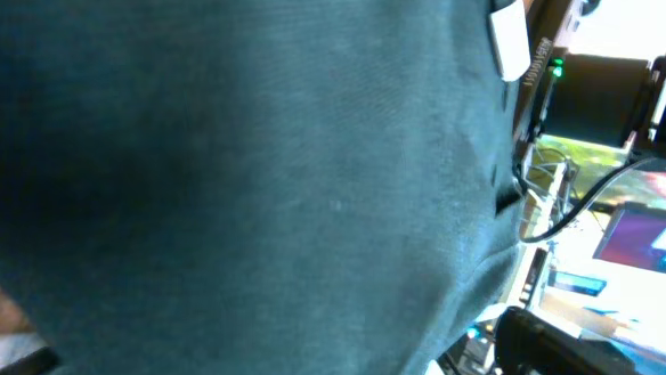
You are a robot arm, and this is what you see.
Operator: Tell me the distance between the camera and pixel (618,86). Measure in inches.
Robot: That's 9.4 in.
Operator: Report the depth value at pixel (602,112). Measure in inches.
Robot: I'd estimate 9.5 in.
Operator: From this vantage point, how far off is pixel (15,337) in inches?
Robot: About 2.9 in from the camera.
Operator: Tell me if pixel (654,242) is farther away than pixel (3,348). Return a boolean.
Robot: True
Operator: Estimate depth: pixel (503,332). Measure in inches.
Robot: Estimated at 3.5 in.
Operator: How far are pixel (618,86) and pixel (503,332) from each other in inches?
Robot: Estimated: 9.0 in.
